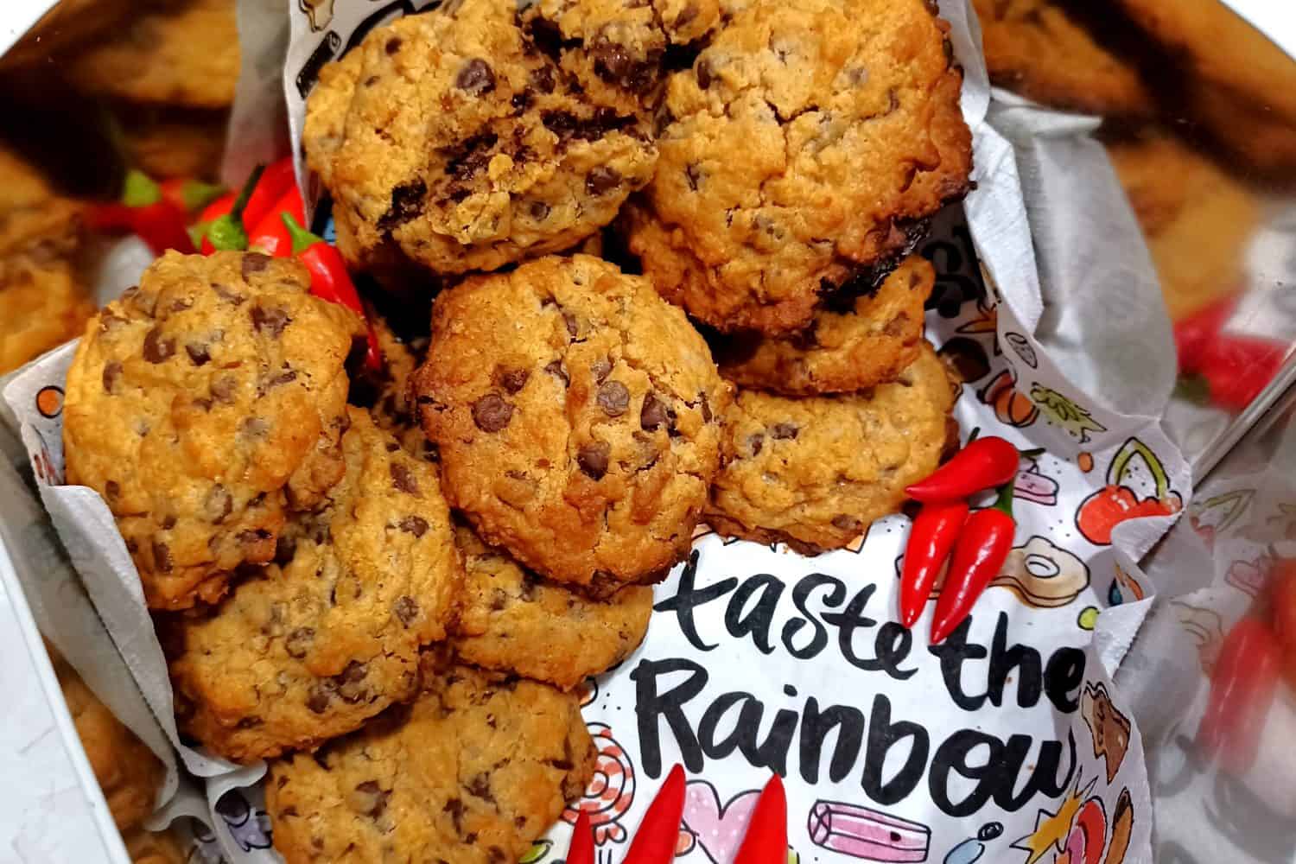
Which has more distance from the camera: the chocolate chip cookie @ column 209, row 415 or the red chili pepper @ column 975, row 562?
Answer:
The red chili pepper, I'd say.
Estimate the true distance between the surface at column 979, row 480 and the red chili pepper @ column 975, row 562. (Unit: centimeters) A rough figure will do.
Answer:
Close to 2 cm.
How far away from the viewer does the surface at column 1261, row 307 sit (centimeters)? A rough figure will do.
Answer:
Depth: 30 cm.
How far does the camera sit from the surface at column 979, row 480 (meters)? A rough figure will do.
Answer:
I'd say 0.33 m.
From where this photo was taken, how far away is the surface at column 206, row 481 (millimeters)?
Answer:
253 mm or so.
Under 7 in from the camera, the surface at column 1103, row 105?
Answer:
no
